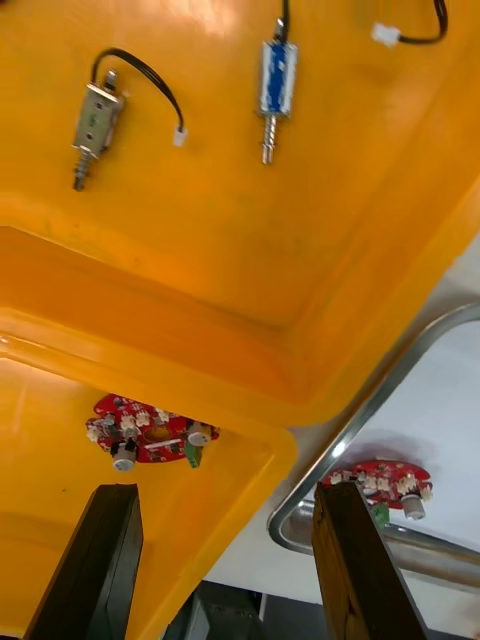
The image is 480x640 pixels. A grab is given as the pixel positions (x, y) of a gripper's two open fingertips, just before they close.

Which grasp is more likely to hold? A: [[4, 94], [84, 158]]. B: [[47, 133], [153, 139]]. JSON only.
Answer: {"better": "B", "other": "finger_hits_object"}

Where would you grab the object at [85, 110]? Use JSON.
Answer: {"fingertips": [[60, 116], [129, 155]]}

